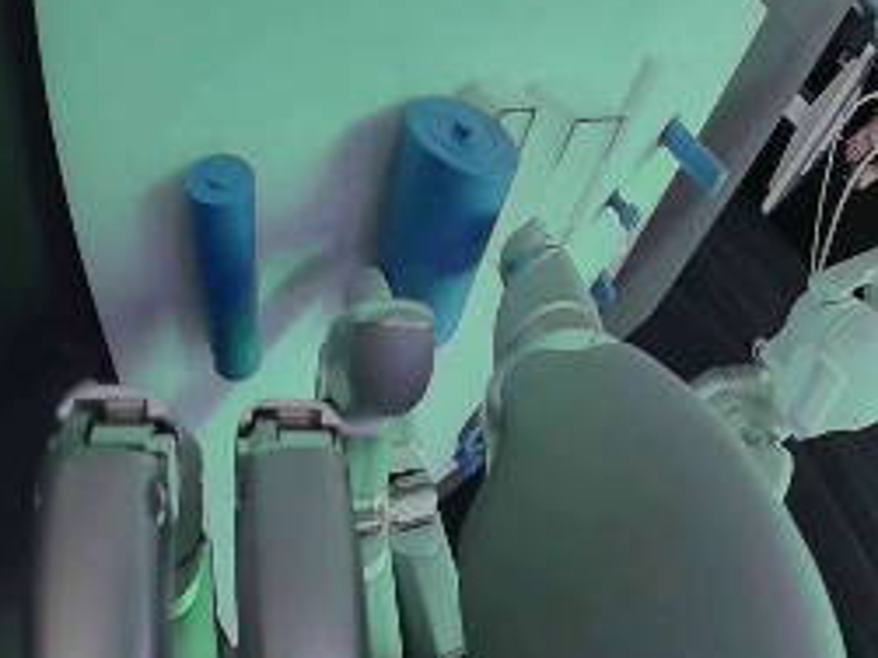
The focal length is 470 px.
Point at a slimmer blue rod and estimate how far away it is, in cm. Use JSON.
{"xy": [222, 253], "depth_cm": 9.0}
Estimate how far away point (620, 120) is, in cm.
17.4
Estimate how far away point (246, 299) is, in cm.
10.3
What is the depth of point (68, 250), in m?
0.08
